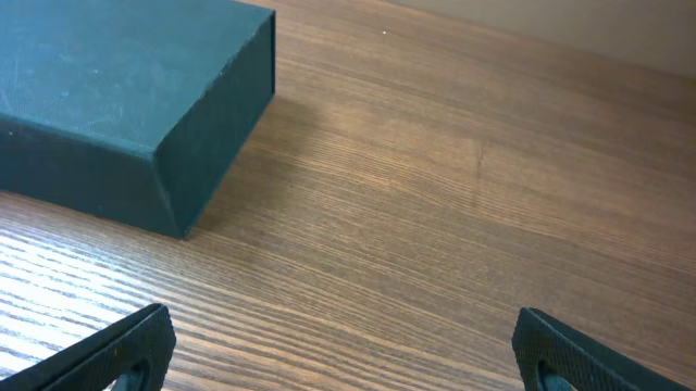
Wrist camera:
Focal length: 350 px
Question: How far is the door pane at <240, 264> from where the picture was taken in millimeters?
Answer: Not visible.

Question: Is point <427, 167> nearer to the camera than point <141, 288>, or the other way round?
Answer: Point <141, 288>.

Question: Depth of point <195, 351> from the viewer in millimeters?
Answer: 194 mm.

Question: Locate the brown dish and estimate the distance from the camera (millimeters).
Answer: Not in the image.

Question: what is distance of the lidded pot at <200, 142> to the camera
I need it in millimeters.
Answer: Not in frame.

